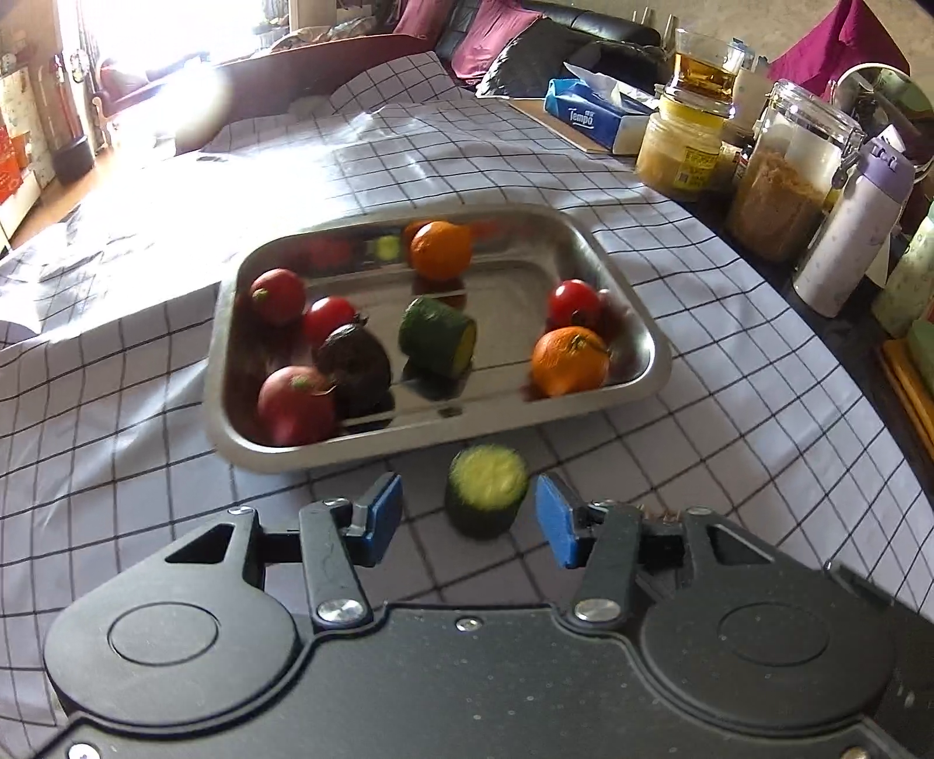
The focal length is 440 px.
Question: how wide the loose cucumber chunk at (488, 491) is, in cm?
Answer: 3.2 centimeters.

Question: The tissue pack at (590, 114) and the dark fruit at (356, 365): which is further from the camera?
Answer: The tissue pack.

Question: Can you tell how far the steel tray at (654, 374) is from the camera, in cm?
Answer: 21.7 centimeters.

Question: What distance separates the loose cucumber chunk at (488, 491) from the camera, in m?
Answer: 0.169 meters.

